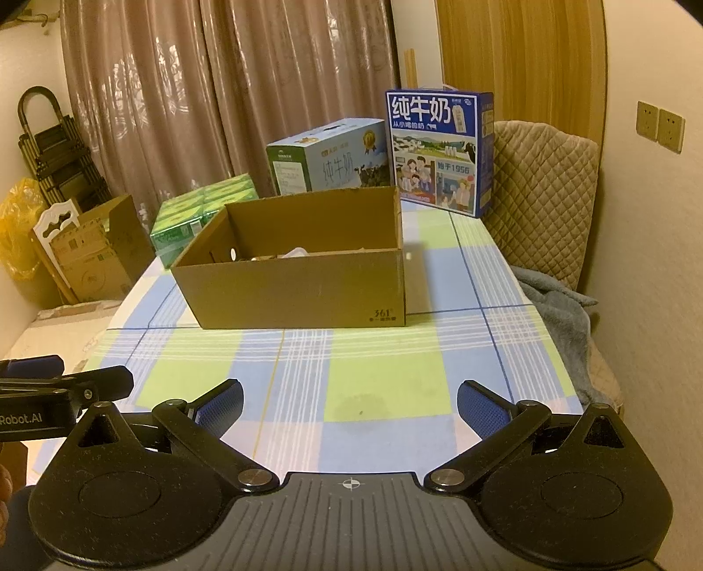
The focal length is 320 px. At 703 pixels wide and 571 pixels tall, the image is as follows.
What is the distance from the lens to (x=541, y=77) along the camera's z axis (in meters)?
0.573

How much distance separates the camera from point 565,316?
699 millimetres

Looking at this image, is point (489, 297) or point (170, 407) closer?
point (170, 407)

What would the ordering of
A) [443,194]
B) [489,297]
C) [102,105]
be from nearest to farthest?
[489,297]
[443,194]
[102,105]

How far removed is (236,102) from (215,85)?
143mm

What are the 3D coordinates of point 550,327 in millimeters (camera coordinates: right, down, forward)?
(498, 57, 714)

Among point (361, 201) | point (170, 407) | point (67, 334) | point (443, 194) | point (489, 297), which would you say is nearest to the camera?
point (170, 407)

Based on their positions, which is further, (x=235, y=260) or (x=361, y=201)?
(x=235, y=260)

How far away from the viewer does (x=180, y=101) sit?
1284 millimetres

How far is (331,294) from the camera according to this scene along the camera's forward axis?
16.97 inches

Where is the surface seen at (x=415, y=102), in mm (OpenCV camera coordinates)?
(137, -427, 592)

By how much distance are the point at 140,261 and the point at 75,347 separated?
491 mm

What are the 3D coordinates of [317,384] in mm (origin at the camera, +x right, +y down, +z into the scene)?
(-42, 100, 406)

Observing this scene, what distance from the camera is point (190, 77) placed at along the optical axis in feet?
3.974

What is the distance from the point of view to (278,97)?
1356 mm

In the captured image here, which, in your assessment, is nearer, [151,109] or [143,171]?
[151,109]

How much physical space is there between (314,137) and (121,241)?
39.38 inches

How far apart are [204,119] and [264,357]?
152.4 centimetres

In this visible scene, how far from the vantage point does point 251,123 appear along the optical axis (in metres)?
1.384

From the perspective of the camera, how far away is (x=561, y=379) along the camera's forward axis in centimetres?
34.5

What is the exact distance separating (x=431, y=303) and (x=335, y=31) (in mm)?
1349

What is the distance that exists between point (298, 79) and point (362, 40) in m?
0.357

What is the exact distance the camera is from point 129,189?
157.2 cm
